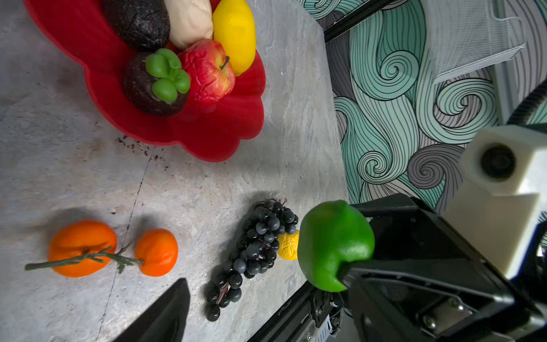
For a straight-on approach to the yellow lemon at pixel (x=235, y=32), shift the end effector 0.040 m to the left and 0.131 m up.
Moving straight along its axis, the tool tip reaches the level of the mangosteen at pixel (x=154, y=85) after 0.139 m.
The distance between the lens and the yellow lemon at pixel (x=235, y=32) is 0.245 m.
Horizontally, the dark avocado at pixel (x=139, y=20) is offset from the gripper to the left.
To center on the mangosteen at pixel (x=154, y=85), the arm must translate left.
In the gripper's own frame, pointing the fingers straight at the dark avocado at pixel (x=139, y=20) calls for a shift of 0.124 m to the left and 0.130 m up.
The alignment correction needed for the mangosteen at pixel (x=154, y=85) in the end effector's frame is 0.107 m to the left and 0.078 m up.
